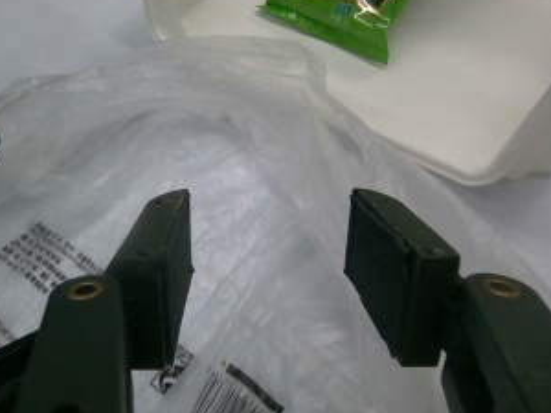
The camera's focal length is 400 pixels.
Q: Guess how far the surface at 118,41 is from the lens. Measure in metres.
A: 0.32 m
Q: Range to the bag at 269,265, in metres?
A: 0.20 m
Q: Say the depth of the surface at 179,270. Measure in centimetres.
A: 9 cm
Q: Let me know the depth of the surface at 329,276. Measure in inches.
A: 8 in
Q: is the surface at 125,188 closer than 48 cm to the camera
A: yep
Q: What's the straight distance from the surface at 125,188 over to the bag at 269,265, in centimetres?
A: 10 cm
